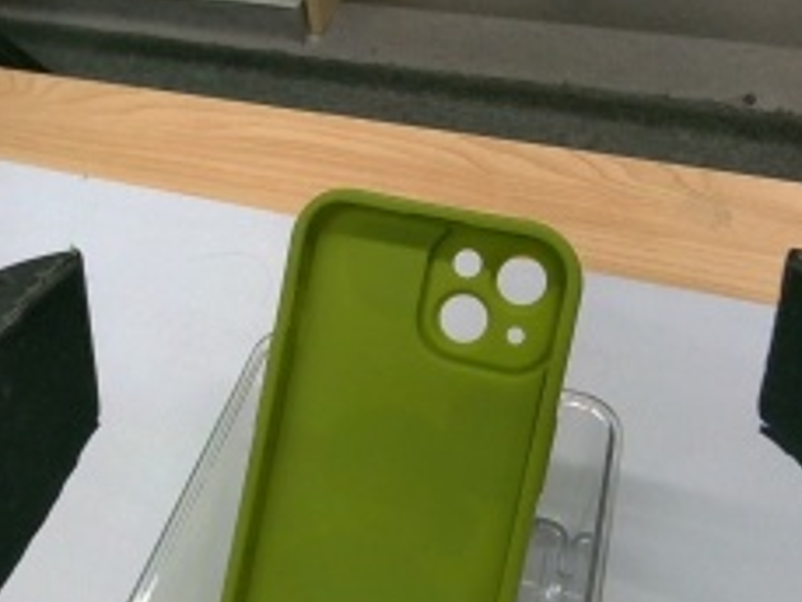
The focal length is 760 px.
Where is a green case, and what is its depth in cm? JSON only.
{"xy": [408, 414], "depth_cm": 20.2}
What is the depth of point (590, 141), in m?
1.307
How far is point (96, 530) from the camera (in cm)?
25.6
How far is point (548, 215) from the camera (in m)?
0.364
